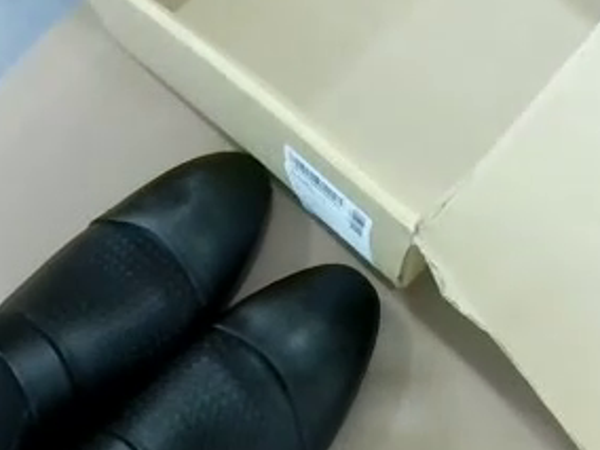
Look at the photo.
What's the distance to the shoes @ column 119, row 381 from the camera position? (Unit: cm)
33.8cm.
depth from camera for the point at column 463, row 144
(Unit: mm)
414mm.
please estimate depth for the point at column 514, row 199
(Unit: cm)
29.1cm.
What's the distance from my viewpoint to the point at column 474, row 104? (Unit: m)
0.419m.
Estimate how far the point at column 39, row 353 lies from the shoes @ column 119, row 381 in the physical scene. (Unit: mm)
41mm.
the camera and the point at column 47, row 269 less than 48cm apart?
Yep.
